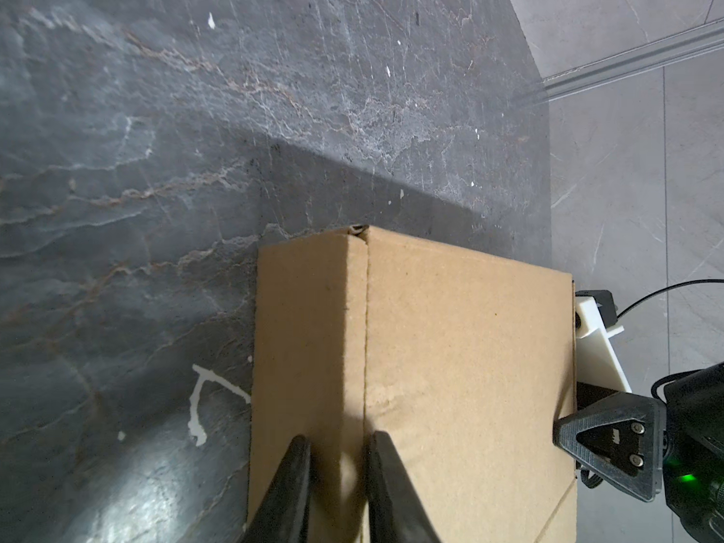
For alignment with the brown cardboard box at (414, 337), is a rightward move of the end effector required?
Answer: yes
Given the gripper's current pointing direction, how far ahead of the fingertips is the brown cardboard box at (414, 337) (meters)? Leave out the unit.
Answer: 0.032
